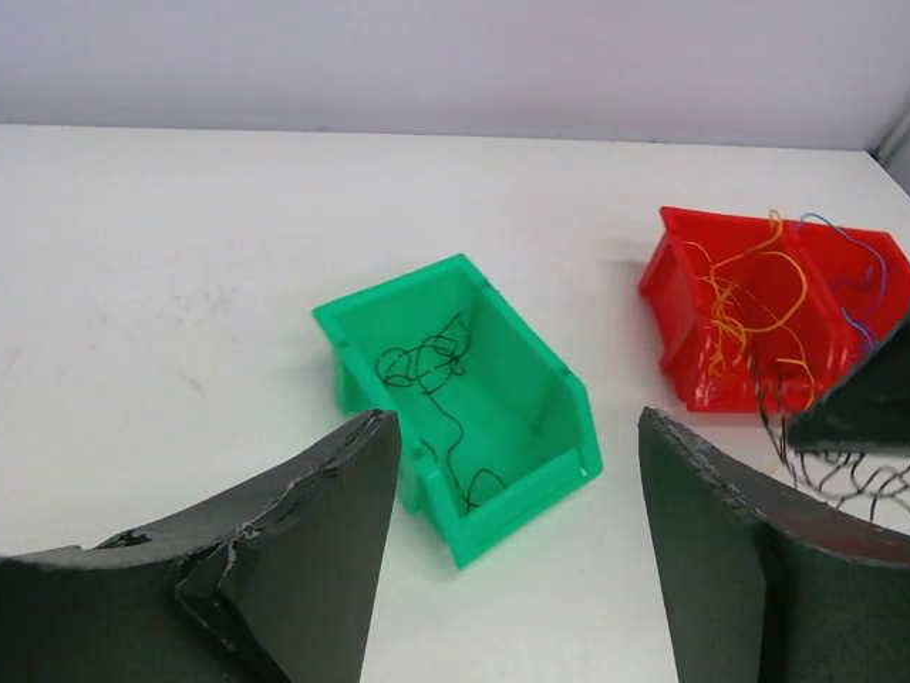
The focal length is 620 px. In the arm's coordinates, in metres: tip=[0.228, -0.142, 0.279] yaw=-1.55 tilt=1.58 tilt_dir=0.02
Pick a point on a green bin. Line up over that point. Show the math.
Green bin: pixel (442, 359)
Going straight down, the gripper lands at: (436, 676)
Offset right in the image ≈ -0.017 m
Offset up in the image ≈ 0.222 m
Image right, in the arm's axes = (cos(yaw), sin(yaw)) = (cos(-1.55), sin(-1.55)) = (0.021, -1.000)
Image up, in the arm's axes = (-sin(yaw), cos(yaw)) = (1.000, 0.021)
Move = offset right × image right + offset up × image up = -0.017 × (0.021, -1.000) + 0.222 × (1.000, 0.021) = (0.222, 0.022) m
New position = tip + move = (0.228, -0.142) + (0.222, 0.022) = (0.450, -0.120) m
Distance to move = √(0.222² + 0.022²) = 0.223 m
Lined up already (within 0.02 m)? 0.223 ≥ 0.02, so no
